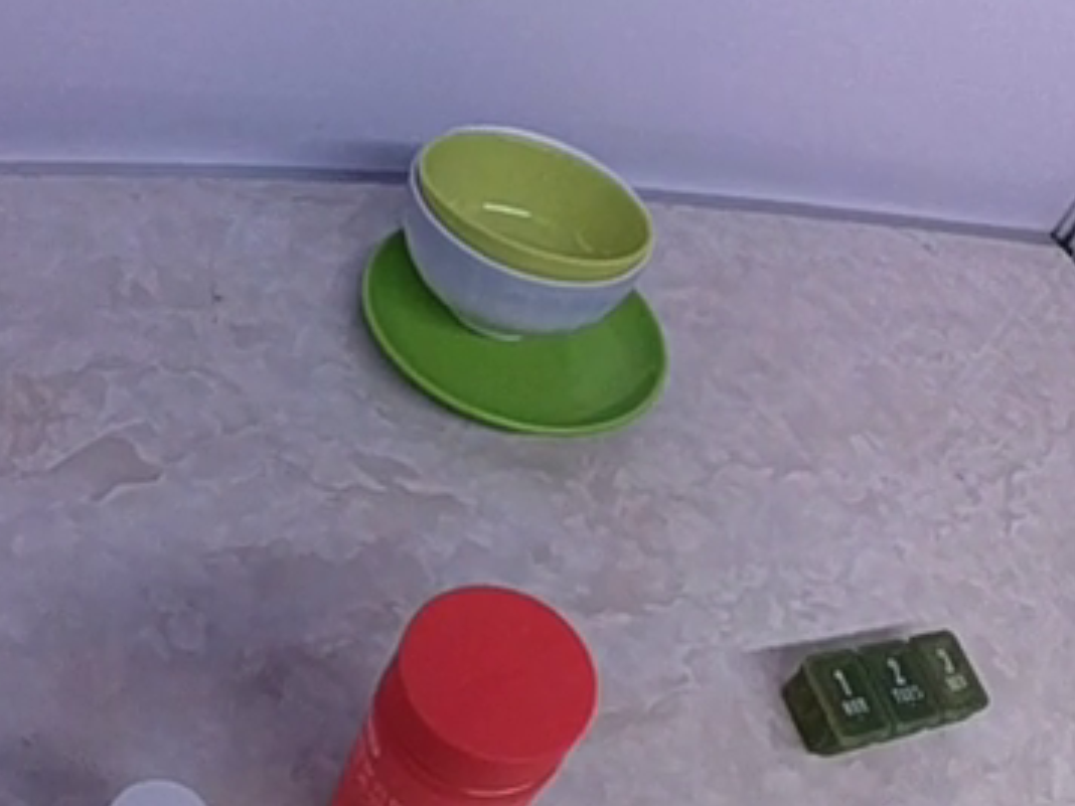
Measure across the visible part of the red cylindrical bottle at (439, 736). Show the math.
Physical span ≈ 4.7 cm
Opposite edges: (372, 703), (540, 786)
Apparent span = √((540 - 372)² + (786 - 703)²) = 187 px
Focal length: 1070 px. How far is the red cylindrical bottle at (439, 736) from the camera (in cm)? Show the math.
Depth = focal length · physical span / apparent span = 1070 · 4.7 / 187 = 26.9 cm
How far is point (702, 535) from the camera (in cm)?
46.4
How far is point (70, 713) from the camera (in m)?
0.318
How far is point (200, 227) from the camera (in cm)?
50.4
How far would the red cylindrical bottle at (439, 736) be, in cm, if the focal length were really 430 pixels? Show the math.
Depth = focal length · physical span / apparent span = 430 · 4.7 / 187 = 10.8 cm
